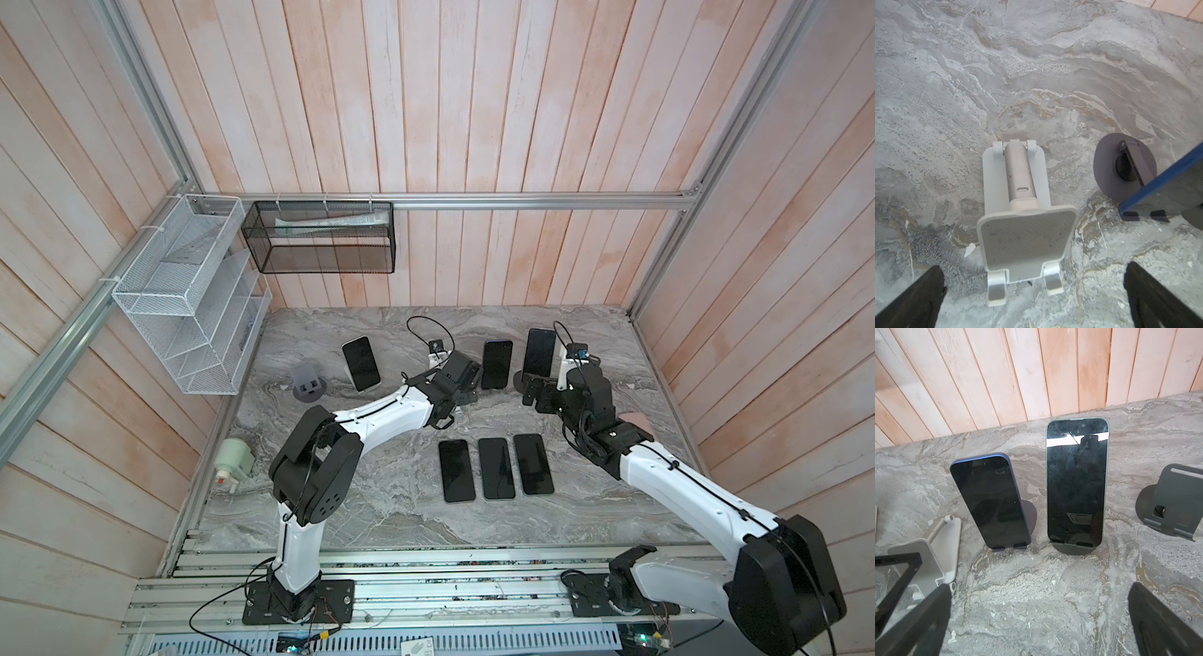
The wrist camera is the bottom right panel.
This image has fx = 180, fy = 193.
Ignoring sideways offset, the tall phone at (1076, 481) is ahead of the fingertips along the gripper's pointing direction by 13.9cm.
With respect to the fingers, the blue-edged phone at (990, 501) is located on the left.
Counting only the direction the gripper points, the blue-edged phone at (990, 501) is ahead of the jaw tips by 14.3cm.
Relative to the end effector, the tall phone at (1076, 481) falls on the right.
